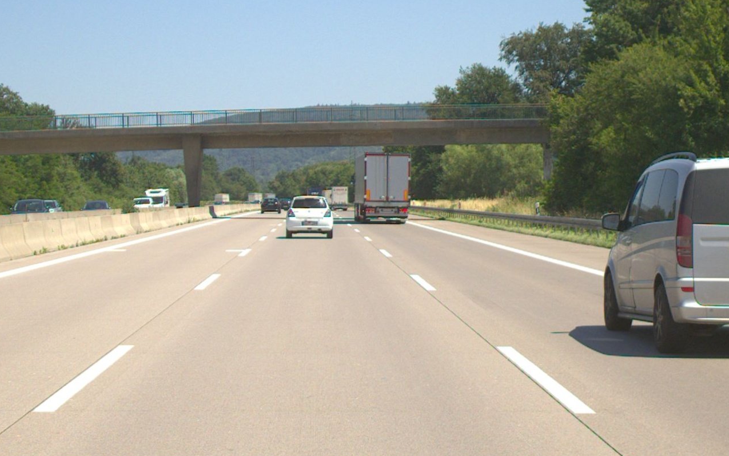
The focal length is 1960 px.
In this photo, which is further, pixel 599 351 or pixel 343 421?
pixel 599 351

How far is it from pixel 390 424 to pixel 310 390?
2.31 meters

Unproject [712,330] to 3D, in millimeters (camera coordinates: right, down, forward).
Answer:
(3068, 903, 17335)

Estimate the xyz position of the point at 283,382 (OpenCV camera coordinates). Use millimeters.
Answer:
(-648, 1236, 15784)

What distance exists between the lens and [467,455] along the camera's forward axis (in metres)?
11.4

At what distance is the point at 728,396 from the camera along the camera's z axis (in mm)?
15024

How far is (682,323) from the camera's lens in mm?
18947

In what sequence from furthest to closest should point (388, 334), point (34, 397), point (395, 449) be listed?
point (388, 334) > point (34, 397) > point (395, 449)

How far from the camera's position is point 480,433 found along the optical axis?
491 inches

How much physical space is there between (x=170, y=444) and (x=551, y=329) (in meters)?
10.7

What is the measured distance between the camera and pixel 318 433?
12392mm

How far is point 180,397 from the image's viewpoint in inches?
574

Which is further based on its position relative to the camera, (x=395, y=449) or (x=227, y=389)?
(x=227, y=389)

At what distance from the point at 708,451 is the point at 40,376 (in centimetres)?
650

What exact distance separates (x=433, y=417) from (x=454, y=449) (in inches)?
66.8

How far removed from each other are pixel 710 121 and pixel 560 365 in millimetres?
59270

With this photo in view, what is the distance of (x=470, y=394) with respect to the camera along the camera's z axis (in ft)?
49.0

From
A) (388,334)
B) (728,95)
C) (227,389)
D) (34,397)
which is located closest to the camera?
(34,397)

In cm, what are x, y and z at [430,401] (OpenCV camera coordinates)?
(48, 126, 1435)

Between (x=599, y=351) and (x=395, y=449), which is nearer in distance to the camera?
(x=395, y=449)

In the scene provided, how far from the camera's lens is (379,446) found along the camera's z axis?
11.8m

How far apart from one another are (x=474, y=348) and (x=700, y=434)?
6.81m

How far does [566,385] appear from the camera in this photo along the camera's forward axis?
15.6 meters
